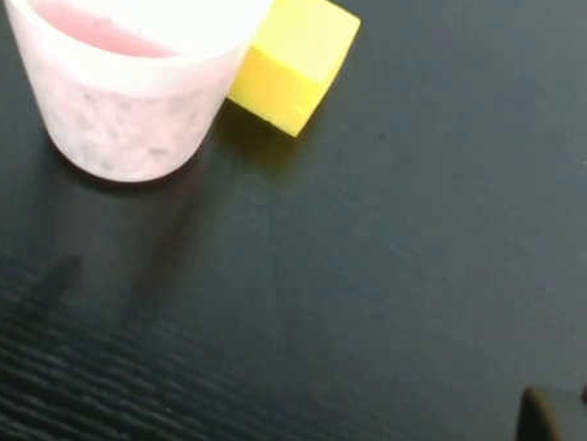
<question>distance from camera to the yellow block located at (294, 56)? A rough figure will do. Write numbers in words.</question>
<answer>Two hundred ninety-five millimetres</answer>
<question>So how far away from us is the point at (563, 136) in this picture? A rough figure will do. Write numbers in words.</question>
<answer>Three hundred fifty-nine millimetres</answer>
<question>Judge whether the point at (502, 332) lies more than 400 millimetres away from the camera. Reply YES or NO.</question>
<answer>NO</answer>
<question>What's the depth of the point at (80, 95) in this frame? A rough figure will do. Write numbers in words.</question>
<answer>Two hundred thirty-three millimetres</answer>
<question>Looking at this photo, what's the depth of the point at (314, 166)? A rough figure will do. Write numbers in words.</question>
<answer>Three hundred nineteen millimetres</answer>
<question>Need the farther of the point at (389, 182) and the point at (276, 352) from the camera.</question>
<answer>The point at (389, 182)</answer>
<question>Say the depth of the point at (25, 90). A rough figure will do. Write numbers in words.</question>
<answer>Two hundred ninety-nine millimetres</answer>
